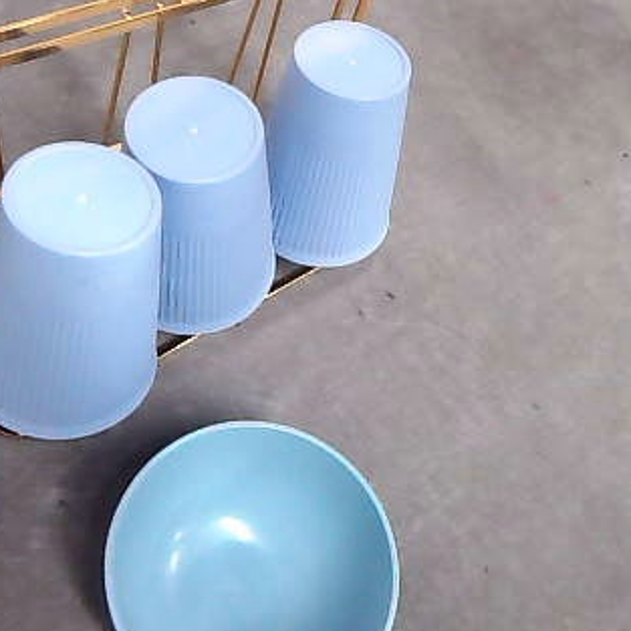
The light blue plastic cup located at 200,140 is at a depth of 0.38 meters.
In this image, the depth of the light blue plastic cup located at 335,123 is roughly 0.43 meters.
